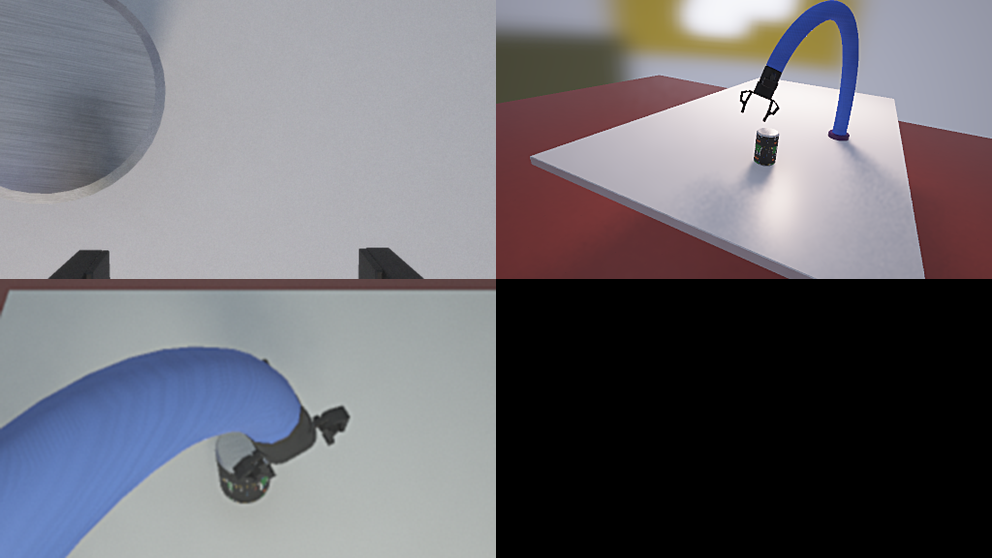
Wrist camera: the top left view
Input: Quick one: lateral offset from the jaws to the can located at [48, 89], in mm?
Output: 58 mm left
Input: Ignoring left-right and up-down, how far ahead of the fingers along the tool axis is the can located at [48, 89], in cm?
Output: 1.5 cm
